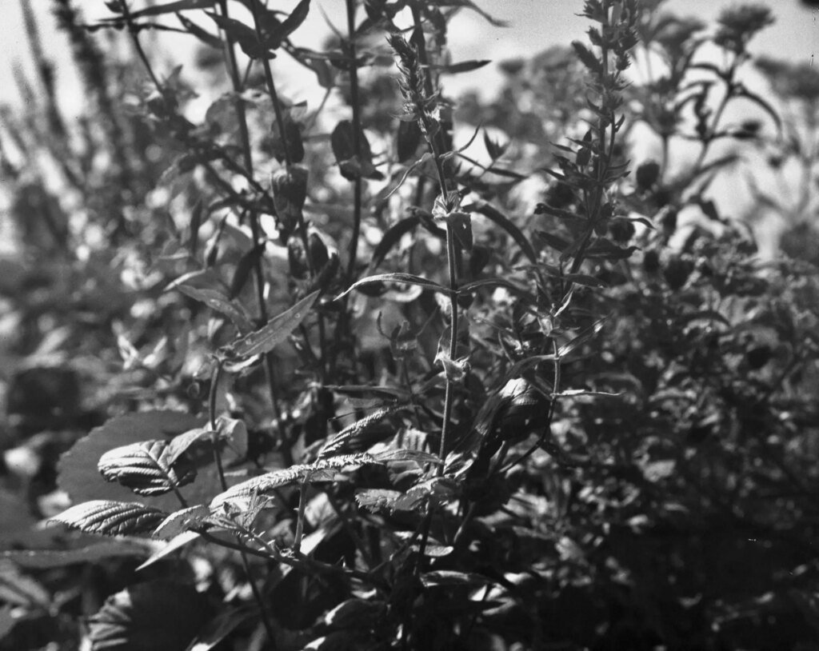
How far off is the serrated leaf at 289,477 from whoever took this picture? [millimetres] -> 572 mm.
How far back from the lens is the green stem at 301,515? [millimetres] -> 593 mm.
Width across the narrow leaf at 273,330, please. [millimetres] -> 11 mm.
